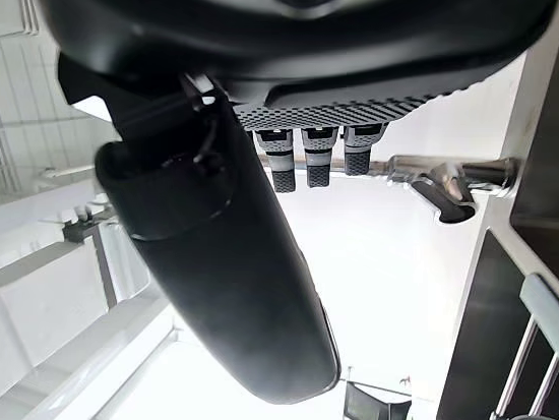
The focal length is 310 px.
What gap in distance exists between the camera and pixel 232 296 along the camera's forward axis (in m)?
0.066

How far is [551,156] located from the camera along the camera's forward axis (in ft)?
0.972

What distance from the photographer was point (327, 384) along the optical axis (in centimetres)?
8.9

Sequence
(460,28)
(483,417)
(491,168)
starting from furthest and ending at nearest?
(483,417) > (491,168) > (460,28)

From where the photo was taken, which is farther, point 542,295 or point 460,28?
point 542,295

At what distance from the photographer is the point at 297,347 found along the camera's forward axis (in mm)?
78

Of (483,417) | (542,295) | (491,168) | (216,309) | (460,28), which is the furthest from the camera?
(483,417)

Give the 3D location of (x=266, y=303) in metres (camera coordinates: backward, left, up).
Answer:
(-0.069, 0.003, -0.021)

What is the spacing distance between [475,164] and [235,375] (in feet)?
1.269

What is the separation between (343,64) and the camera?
0.051 meters

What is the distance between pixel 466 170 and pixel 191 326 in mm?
388

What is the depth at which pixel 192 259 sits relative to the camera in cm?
6.1

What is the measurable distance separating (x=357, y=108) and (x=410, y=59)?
2.7cm

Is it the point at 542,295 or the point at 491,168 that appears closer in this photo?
the point at 542,295

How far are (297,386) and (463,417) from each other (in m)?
0.549

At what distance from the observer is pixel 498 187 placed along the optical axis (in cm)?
35.2

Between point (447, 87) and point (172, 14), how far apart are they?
0.049 meters

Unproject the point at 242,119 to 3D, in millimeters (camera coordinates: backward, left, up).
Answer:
(-90, 11, 27)

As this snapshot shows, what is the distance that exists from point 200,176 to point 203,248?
0.015m

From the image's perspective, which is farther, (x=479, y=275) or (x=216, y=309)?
(x=479, y=275)

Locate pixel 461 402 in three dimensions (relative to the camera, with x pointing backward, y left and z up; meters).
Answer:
(-0.460, -0.280, -0.295)

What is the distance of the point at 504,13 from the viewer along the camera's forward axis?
0.044m

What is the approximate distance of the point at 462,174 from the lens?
0.358 metres
